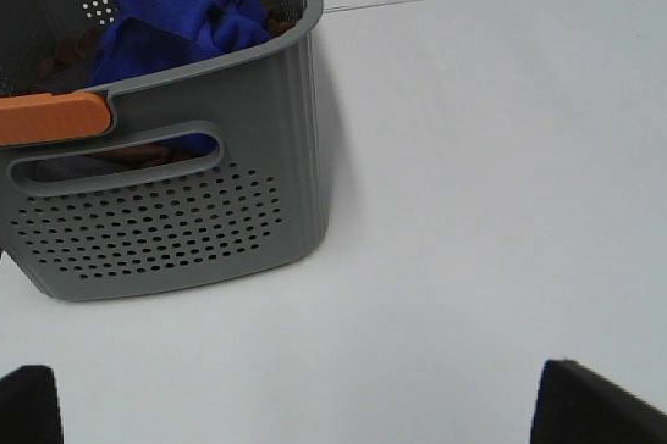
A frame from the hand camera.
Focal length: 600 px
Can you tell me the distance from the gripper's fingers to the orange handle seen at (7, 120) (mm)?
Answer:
253 mm away.
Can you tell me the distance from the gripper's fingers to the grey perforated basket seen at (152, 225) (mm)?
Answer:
289 mm away.
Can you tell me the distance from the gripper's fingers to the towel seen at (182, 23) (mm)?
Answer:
440 mm away.
